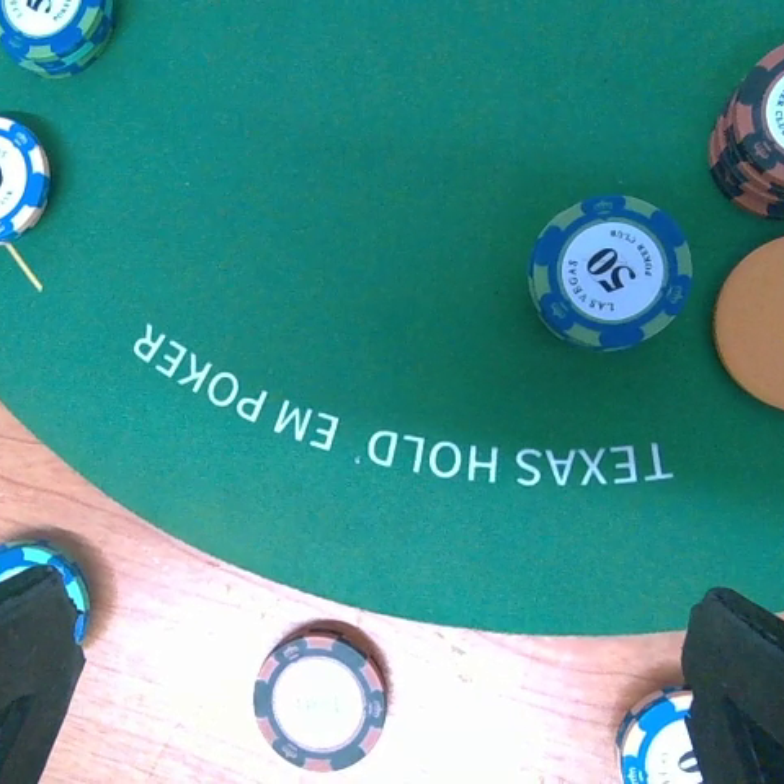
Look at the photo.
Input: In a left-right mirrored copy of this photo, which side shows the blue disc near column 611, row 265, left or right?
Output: left
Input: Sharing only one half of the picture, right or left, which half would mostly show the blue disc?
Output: right
